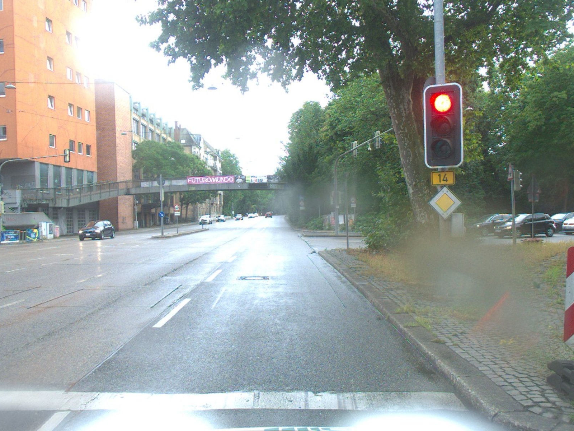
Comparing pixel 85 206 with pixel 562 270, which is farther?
pixel 85 206

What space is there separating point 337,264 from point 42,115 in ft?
168

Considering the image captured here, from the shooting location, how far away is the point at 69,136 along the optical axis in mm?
64811

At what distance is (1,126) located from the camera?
181 feet

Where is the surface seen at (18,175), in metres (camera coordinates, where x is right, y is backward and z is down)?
(-27.13, -58.17, -3.90)

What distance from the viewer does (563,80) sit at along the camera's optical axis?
58.0m

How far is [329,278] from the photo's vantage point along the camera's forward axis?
14.1 m

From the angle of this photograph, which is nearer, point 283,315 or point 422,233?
point 283,315

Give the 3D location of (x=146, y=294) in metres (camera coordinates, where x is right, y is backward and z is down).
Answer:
(-2.79, -11.52, 1.50)

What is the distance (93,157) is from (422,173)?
5660 centimetres

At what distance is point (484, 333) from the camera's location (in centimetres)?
708

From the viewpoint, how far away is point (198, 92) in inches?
753

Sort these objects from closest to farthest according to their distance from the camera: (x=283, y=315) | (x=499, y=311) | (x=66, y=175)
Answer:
1. (x=499, y=311)
2. (x=283, y=315)
3. (x=66, y=175)

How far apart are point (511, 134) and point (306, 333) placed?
58.5 meters

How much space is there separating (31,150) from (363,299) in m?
54.0

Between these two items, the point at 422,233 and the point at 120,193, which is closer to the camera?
the point at 422,233

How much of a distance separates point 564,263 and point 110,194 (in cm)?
5857

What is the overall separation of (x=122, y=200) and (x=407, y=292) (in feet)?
239

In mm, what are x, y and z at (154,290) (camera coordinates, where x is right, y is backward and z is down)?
(-2755, -12039, 1486)

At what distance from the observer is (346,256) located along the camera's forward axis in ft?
63.5

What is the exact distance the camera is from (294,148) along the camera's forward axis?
70.3 metres

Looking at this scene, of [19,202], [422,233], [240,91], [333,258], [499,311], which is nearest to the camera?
[499,311]

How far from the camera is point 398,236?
23.4m
